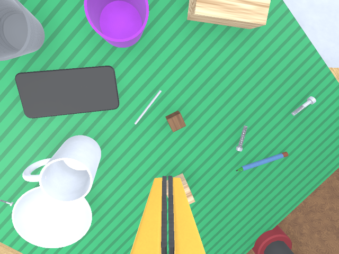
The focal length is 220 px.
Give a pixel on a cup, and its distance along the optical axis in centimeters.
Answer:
(19,30), 33.5 centimeters

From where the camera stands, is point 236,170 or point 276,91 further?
point 236,170

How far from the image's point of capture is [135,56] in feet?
1.236

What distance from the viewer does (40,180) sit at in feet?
1.004

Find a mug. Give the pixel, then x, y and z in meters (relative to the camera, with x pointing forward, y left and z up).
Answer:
(118, 19), at (0.353, 0.081, 0.171)

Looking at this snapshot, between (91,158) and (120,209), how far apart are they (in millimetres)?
163

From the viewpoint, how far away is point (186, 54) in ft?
1.279

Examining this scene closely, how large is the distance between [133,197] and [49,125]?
0.686 feet

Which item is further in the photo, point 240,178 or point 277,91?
point 240,178

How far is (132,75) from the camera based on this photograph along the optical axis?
384 millimetres

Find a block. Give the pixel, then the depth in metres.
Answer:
[175,121], 0.393 metres

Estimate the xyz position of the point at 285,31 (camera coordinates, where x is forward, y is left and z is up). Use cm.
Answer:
(40.8, -21.2, 17.4)

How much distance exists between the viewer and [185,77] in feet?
1.313

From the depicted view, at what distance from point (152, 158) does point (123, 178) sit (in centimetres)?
7.0

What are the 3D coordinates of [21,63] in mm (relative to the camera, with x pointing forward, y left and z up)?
(351, 234, 101)

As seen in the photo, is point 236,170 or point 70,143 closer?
point 70,143

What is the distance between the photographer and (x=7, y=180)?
398 millimetres

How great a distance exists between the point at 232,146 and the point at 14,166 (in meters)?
0.409

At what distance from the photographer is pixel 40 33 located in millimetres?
322

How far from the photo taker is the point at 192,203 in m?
0.478

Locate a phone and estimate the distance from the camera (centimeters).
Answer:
[68, 91], 36.6 centimeters

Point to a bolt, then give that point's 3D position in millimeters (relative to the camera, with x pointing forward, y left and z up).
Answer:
(241, 139), at (445, -145, -25)
